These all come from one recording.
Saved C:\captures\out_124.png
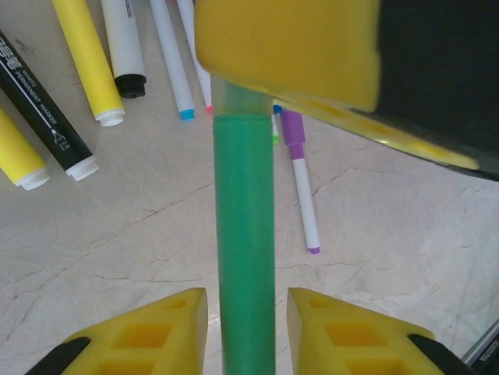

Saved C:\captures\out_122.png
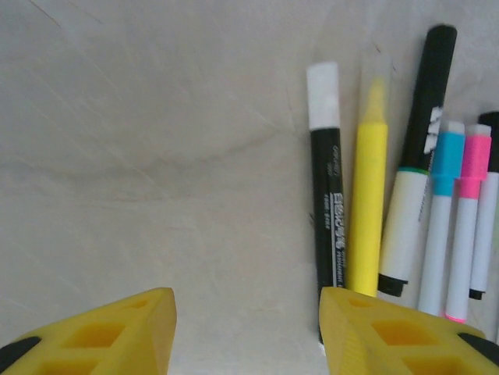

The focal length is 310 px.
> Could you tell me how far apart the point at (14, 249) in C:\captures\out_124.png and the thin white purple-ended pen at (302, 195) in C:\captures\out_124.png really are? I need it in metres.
0.176 m.
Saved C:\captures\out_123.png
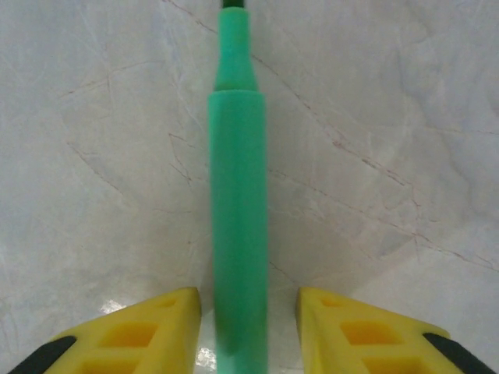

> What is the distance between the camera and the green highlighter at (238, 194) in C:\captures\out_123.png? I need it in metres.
0.076 m.
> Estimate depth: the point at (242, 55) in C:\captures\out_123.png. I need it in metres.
0.075 m.
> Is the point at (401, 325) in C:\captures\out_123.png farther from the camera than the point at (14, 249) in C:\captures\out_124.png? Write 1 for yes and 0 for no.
0
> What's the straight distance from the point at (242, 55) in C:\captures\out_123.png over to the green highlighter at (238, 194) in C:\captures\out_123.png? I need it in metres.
0.034 m.
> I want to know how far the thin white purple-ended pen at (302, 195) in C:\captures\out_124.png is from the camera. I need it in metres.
0.229 m.
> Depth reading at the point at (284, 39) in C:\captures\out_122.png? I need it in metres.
0.156 m.
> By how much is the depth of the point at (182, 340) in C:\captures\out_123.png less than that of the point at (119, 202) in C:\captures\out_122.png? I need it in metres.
0.069 m.
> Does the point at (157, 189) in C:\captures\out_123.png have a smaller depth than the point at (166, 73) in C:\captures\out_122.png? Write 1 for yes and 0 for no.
1
